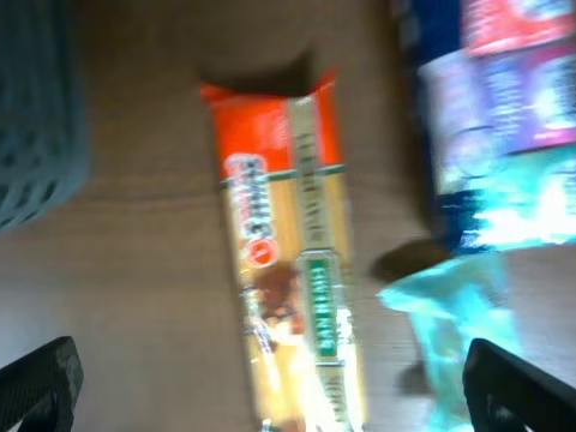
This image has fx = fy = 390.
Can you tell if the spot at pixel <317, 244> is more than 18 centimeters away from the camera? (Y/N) Y
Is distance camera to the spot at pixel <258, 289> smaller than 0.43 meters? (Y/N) Y
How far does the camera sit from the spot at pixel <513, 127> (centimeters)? 21.3 centimeters
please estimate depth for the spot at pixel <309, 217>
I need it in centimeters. 25.3 centimeters
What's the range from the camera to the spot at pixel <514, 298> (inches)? 11.0 inches
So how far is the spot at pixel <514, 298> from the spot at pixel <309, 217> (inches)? 6.3 inches
